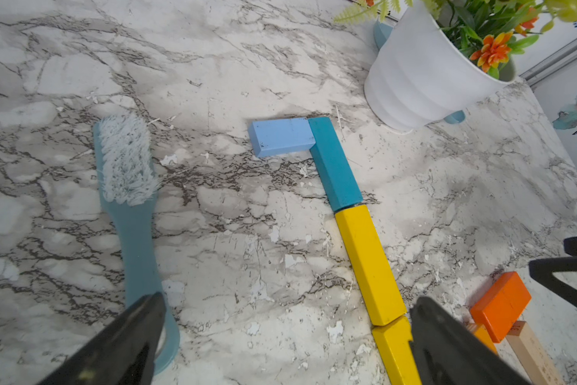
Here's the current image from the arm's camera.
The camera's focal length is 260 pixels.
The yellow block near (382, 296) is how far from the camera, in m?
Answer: 0.217 m.
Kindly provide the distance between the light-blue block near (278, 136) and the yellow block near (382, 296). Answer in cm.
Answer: 15.5 cm.
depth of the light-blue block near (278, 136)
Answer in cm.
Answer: 24.3 cm.
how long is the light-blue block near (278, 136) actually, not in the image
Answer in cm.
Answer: 6.1 cm.
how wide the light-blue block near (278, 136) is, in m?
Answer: 0.031 m.
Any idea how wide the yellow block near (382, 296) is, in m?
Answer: 0.031 m.
